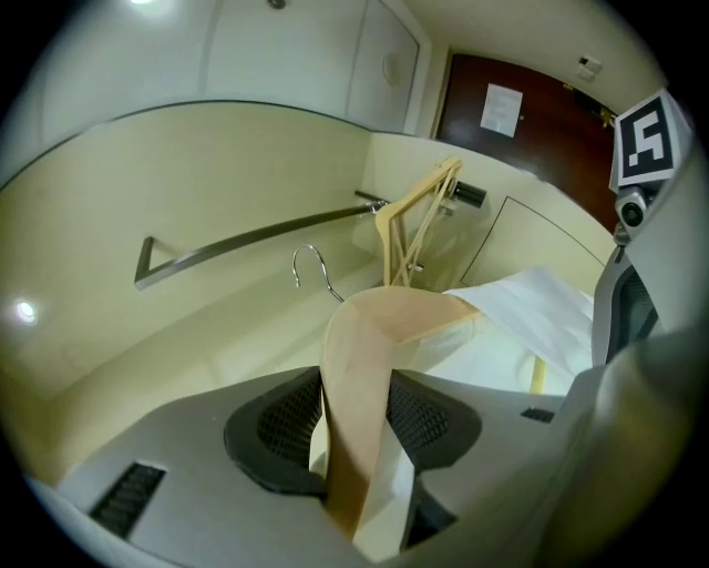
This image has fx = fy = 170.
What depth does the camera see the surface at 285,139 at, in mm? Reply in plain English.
Looks like 381 mm.
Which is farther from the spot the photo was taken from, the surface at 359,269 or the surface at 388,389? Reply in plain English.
It would be the surface at 359,269.
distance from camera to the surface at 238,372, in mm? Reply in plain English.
It's 332 mm away.
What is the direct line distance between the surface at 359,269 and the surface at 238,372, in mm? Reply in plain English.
Looks like 575 mm.
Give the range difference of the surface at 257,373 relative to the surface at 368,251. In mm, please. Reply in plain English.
Approximately -510 mm.
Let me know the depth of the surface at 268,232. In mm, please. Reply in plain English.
Depth: 320 mm.
